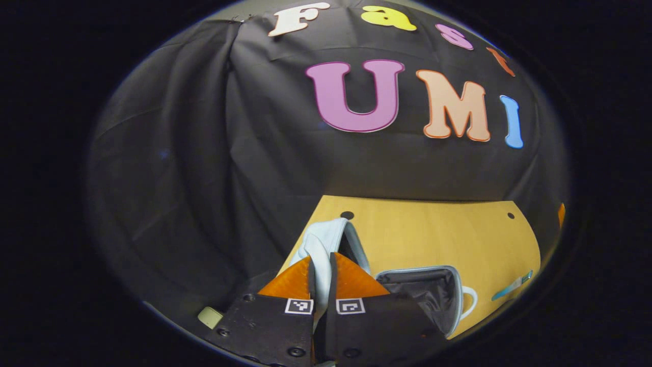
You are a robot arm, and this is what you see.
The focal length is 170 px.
farther from viewpoint the spot at 341,210 vs the spot at 278,200	The spot at 278,200
farther item, the spot at 454,127 vs the spot at 429,277	The spot at 454,127
camera-to-spot at 364,112 distance	20 inches
the spot at 364,119 depth (from camera)	21 inches
3D distance between the spot at 429,277 and the spot at 364,119	24 inches
the spot at 308,79 depth value	19 inches
Euclidean the spot at 308,79–the spot at 341,210	24 inches
